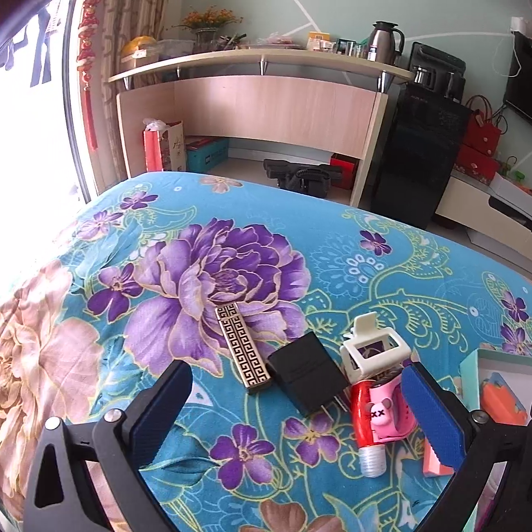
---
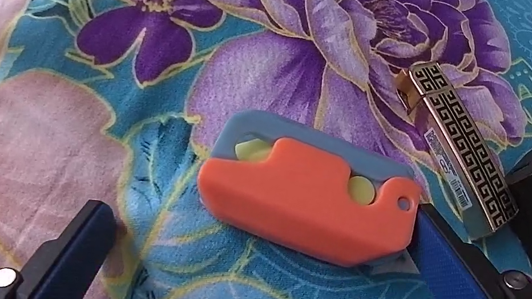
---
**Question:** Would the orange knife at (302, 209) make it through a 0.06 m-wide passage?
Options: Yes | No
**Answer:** Yes

